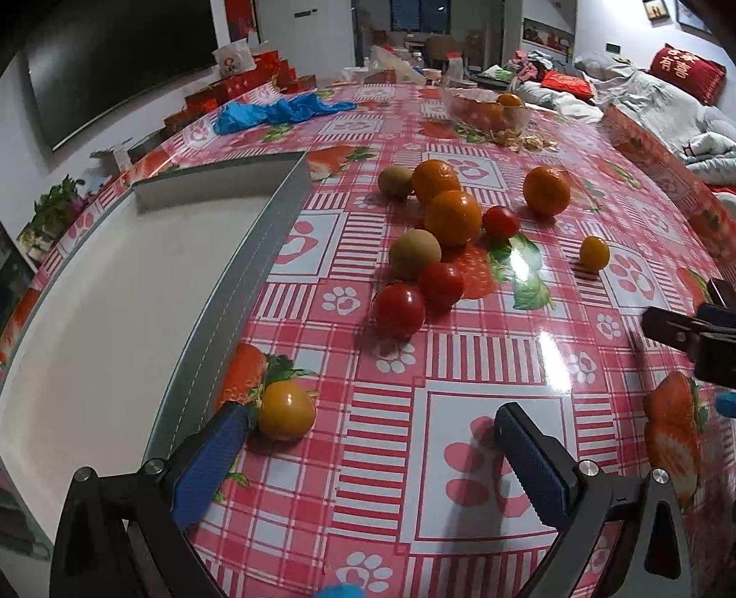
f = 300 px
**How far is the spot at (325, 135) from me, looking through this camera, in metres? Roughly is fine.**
0.32 m.

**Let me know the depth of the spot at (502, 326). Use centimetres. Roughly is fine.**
14 cm.

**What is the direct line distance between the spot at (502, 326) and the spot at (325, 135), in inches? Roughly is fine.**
12 in.

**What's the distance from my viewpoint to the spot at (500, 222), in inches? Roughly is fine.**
7 in.

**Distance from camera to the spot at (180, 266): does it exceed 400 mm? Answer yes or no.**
No.

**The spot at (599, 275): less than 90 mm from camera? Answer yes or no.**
No.

